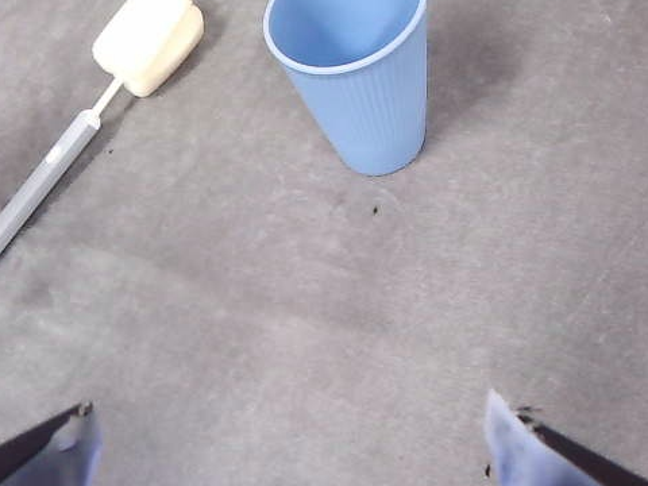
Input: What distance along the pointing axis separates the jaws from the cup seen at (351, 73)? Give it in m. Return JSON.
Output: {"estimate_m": 0.191}
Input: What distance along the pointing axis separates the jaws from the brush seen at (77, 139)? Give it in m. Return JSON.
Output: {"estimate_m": 0.360}
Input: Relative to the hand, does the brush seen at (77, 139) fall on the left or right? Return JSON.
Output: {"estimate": "left"}
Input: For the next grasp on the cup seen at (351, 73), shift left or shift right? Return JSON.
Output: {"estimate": "right"}
